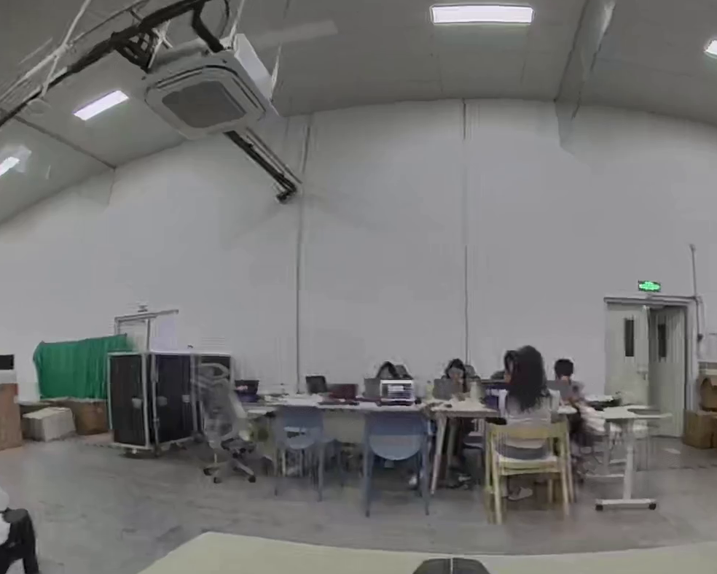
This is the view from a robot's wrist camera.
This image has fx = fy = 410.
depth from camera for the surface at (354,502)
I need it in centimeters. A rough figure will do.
The depth is 305 centimeters.
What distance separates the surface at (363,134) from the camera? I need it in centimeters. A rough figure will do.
Approximately 669 centimeters.
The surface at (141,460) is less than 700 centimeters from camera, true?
Yes.
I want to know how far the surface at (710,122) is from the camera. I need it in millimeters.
It's 5233 millimeters away.
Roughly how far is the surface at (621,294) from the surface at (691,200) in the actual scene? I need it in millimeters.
2143 millimeters
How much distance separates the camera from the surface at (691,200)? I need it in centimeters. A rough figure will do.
About 513 centimeters from the camera.
